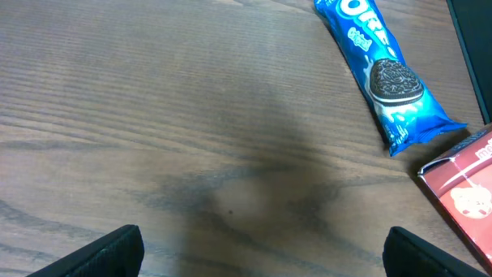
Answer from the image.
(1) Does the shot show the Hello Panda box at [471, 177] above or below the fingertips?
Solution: In the shot, the Hello Panda box at [471, 177] is above the fingertips.
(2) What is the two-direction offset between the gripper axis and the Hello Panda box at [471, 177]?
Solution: To line the gripper up with the Hello Panda box at [471, 177] in its own frame, it should move 14.2 cm to the right and 2.4 cm down.
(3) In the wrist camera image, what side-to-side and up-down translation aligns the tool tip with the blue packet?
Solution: I'd say 11.6 cm to the right and 0.4 cm up.
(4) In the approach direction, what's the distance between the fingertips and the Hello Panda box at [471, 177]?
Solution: Around 7.8 cm forward.
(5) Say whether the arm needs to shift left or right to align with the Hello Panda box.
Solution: Should be right.
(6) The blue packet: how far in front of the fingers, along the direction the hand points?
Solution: About 11.6 cm along the axis.
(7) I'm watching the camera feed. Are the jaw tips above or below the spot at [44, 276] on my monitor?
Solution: The jaw tips appear above the spot at [44, 276] in the picture.
